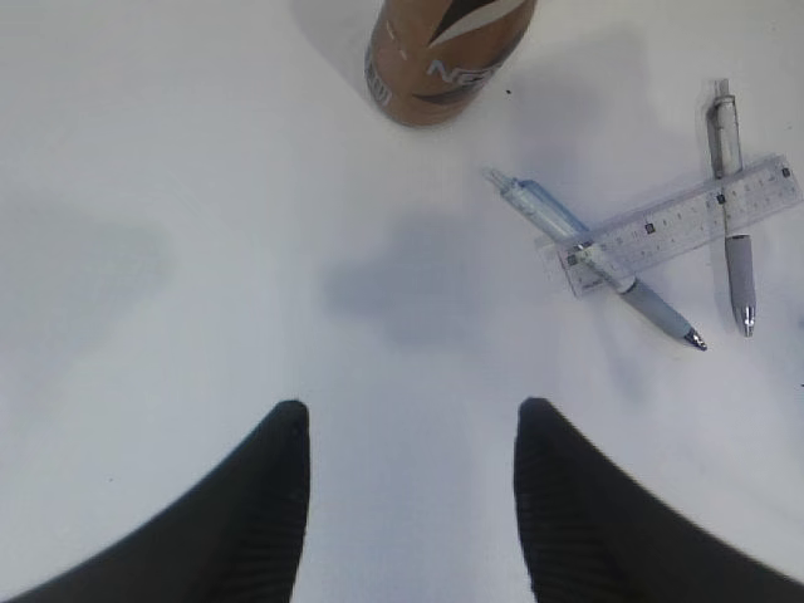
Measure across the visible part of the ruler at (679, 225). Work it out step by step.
True span: about 2.9 cm
Edges: (669, 200), (690, 249)
Span in the image = sqrt((690 - 669)^2 + (249 - 200)^2) = 53 px
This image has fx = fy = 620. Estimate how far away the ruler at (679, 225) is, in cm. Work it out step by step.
Distance = focal length * true span / span in the image = 620 * 2.9 / 53 = 33.9 cm
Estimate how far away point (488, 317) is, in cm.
31.1
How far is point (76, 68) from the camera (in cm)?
28.0
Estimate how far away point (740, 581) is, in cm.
6.4
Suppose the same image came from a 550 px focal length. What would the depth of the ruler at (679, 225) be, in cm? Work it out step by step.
Distance = focal length * true span / span in the image = 550 * 2.9 / 53 = 30.1 cm
